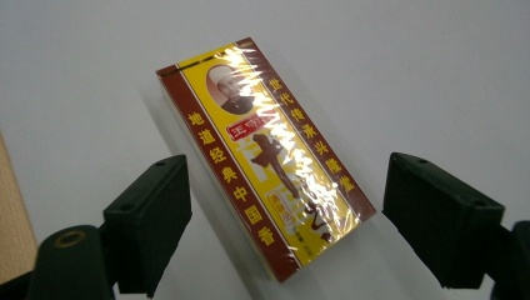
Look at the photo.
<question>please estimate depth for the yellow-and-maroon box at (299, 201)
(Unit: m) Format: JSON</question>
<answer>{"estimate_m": 0.127}</answer>
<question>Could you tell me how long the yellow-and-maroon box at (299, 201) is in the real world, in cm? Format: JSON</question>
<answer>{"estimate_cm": 11.7}</answer>
